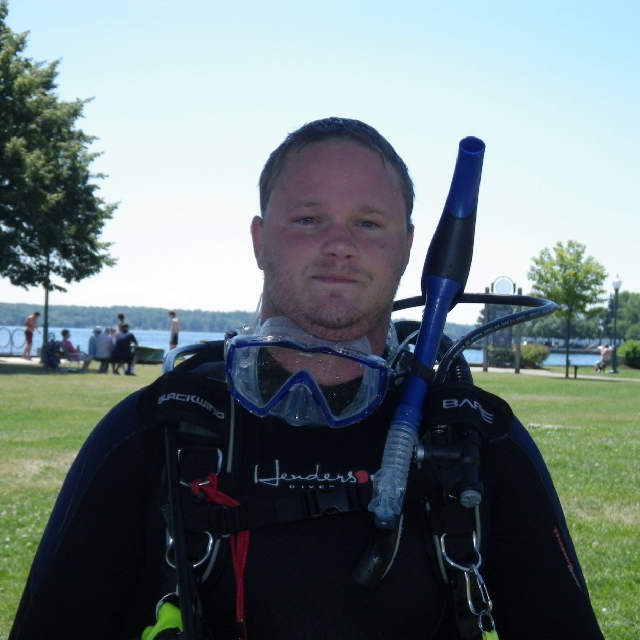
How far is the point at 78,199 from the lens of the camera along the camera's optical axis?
31.4 meters

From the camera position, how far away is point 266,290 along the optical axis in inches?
84.8

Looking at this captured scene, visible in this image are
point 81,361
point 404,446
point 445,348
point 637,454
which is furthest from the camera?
point 81,361

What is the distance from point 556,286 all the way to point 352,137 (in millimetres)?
32129

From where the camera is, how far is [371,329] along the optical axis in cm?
211

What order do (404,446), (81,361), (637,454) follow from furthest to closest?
(81,361), (637,454), (404,446)

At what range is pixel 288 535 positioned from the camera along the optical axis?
1.86 m

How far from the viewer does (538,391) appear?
18969 mm

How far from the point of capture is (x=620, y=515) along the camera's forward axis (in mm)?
6375

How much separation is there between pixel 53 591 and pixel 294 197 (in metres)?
1.15

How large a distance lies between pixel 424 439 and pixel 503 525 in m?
0.31

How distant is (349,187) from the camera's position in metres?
2.10

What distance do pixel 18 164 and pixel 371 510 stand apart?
29.0m

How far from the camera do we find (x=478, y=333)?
2.16 m

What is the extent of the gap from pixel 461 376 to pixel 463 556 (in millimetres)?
554

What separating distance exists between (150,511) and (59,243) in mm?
29376

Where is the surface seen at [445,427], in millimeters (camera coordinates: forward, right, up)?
(1893, 303, -259)

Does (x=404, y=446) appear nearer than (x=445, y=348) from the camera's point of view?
Yes

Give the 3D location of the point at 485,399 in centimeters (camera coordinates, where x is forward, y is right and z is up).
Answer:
(196, 41, -20)

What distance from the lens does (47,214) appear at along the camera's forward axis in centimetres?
2912

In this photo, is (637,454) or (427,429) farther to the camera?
(637,454)

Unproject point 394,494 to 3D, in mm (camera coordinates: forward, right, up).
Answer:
(1694, 161, -377)

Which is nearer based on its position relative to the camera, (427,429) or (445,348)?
(427,429)
